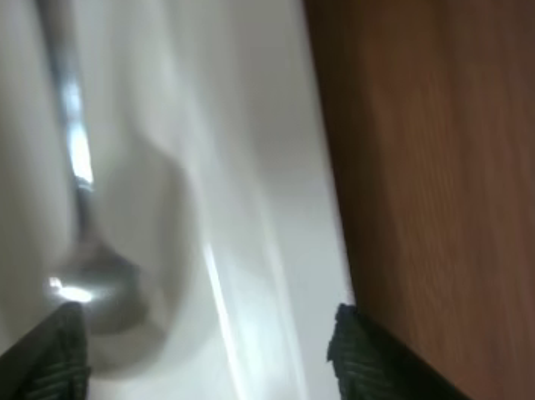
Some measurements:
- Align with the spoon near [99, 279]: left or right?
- Left, judging by the image.
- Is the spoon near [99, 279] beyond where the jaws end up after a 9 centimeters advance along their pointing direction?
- Nope
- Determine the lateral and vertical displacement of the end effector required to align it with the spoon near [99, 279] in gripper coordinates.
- Move the gripper 3.8 centimeters to the left and 4.2 centimeters down.
